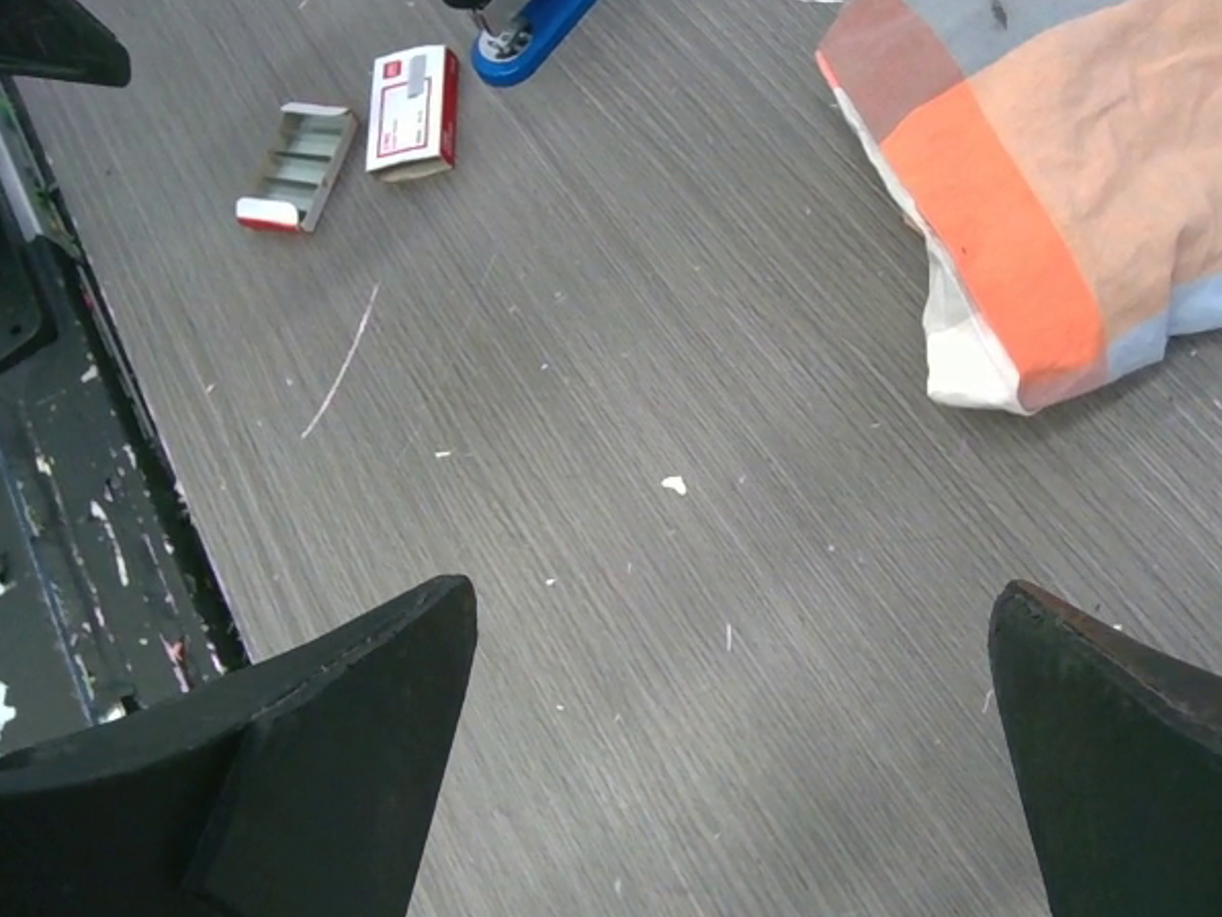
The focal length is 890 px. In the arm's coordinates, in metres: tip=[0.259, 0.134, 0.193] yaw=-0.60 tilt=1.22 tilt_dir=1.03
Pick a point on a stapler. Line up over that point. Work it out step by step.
Stapler: at (527, 35)
Going straight down, the gripper lands at: (821, 708)
Offset right in the image ≈ -0.129 m
Offset up in the image ≈ 0.320 m
Image right, in the arm's axes = (cos(yaw), sin(yaw)) = (cos(-0.60), sin(-0.60)) = (0.825, -0.565)
Image up, in the arm's axes = (-sin(yaw), cos(yaw)) = (0.565, 0.825)
Move = offset right × image right + offset up × image up = -0.129 × (0.825, -0.565) + 0.320 × (0.565, 0.825) = (0.074, 0.337) m
New position = tip + move = (0.259, 0.134) + (0.074, 0.337) = (0.333, 0.471) m
Length of the move = √(0.074² + 0.337²) = 0.345 m
Lined up before moving (within 0.02 m)? 0.345 ≥ 0.02, so no
